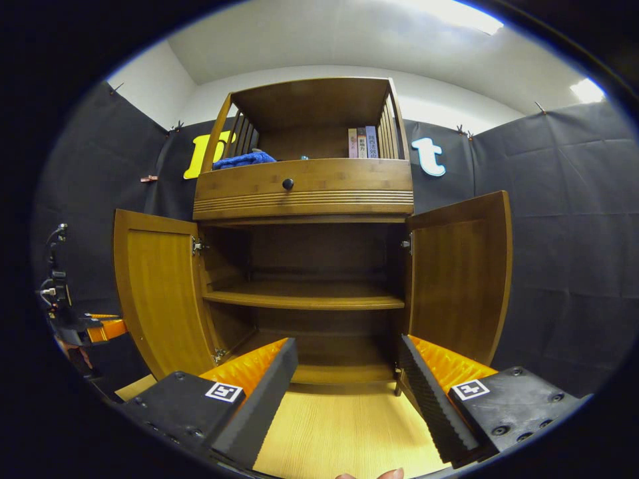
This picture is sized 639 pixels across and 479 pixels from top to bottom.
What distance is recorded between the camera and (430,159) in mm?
1000

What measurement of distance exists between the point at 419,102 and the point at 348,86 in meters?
0.918

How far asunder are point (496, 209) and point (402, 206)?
0.869 feet

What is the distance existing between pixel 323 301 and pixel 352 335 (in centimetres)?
45.0

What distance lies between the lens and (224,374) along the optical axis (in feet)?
0.287

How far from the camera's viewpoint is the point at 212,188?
19.30 inches

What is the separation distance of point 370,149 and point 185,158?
37.05 inches

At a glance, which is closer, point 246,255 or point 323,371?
point 323,371

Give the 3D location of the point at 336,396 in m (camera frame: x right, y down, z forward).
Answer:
(0.034, 0.585, 0.517)

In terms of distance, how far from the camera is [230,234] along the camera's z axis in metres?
0.710

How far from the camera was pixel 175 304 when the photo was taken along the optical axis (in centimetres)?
40.5

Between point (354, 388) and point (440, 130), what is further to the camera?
point (440, 130)

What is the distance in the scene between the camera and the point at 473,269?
0.231 m

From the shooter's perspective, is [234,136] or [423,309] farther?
[234,136]

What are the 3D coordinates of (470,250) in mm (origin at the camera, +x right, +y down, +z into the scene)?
(206, 16, 238)

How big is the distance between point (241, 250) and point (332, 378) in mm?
610

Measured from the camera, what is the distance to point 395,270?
60.8cm

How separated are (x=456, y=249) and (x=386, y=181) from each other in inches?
9.85

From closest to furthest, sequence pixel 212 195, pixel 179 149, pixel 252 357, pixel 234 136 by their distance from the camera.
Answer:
pixel 252 357 → pixel 212 195 → pixel 234 136 → pixel 179 149

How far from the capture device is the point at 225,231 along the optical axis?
2.231ft

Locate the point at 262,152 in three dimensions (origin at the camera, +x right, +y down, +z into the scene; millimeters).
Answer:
(-162, -269, 528)

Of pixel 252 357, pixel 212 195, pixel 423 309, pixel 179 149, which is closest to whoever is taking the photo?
pixel 252 357

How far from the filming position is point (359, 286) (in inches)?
27.41
